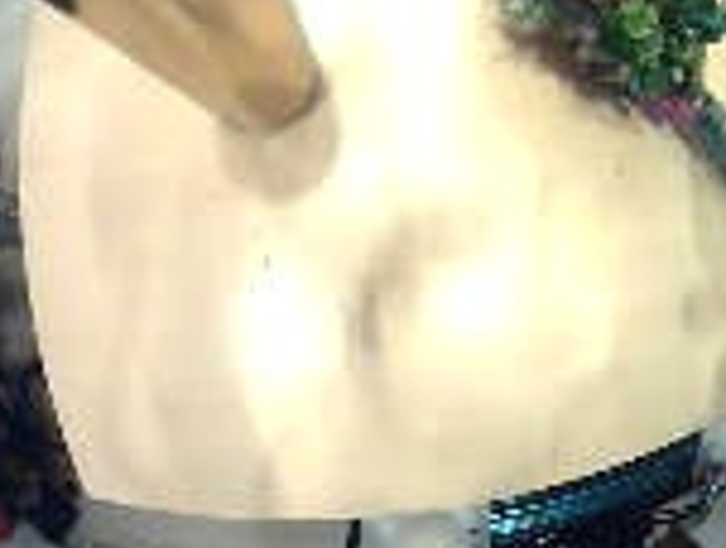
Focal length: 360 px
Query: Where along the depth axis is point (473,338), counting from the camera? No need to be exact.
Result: Roughly 0.31 m.
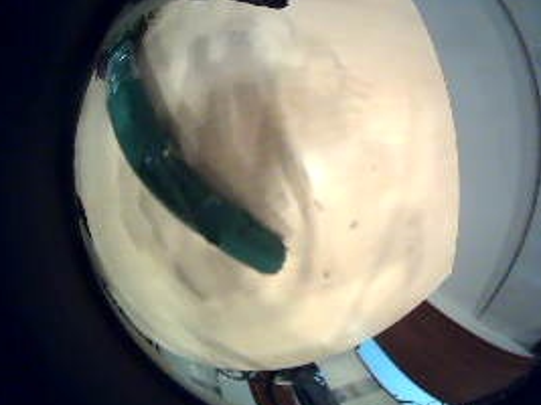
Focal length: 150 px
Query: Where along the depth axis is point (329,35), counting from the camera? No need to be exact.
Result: Roughly 0.08 m.
